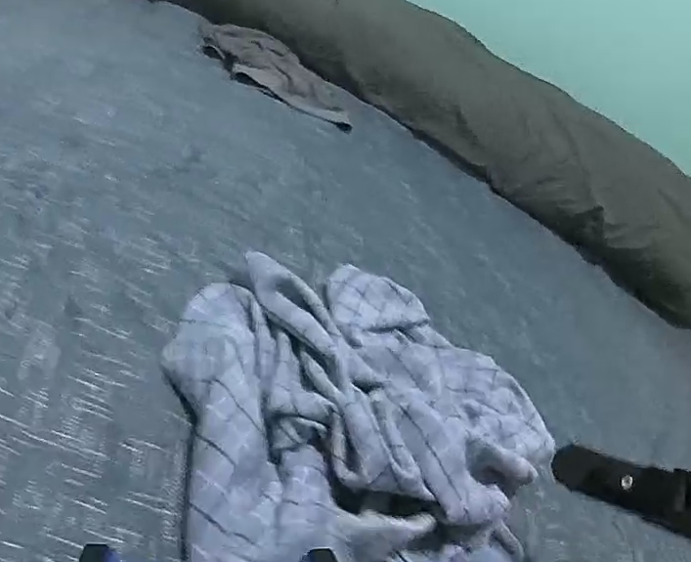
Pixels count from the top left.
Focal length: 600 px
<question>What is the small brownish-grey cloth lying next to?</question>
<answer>It is lying next to the long, dark olive fabric-covered shape.</answer>
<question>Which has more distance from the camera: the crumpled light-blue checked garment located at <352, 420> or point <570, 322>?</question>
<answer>point <570, 322></answer>
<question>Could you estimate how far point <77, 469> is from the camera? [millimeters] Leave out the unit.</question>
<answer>173</answer>
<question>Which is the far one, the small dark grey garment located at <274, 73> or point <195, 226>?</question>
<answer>small dark grey garment located at <274, 73></answer>
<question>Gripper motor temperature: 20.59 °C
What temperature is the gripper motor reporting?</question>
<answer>20.59 °C</answer>
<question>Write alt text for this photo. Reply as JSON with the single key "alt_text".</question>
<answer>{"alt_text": "A crumpled pale checked cloth on a grey-blue surface, with a smaller cloth farther back and black gripper parts at the edge of the view."}</answer>
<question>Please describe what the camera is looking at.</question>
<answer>The view looks over a grey-blue textured surface with two pieces of fabric on it. A crumpled pale cloth with a grid of dark lines is in front, and a smaller brownish-grey cloth lies farther back. A long, dark olive fabric-covered shape runs along the far edge, with a pale green area behind it.</answer>
